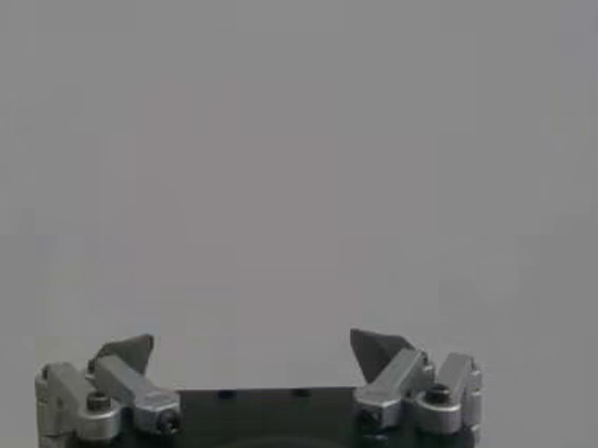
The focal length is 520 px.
Operator: Given point (x=300, y=436) and point (x=475, y=3), return the one closer to the camera.
Robot: point (x=300, y=436)
Operator: Camera distance of point (x=553, y=35), in meters? A rough figure will do. Number only.
Robot: 0.46
Operator: how far is it point (x=475, y=3) to point (x=553, y=35)
(in meters) A rough figure will do. Number only.
Robot: 0.07
Operator: What's the distance from my viewpoint to point (x=78, y=226), in meters? A rough figure will do. Number only.
Robot: 0.43
Operator: Work out how far point (x=355, y=221) is from the camera's viewpoint. (in meters) A rough figure will do. Number only.
Robot: 0.46
Operator: Range to point (x=516, y=366), in meters? A rough figure will do. Number only.
Robot: 0.45
Operator: What distance separates point (x=158, y=303) from the camera, in meters? A rough figure will do. Number only.
Robot: 0.44
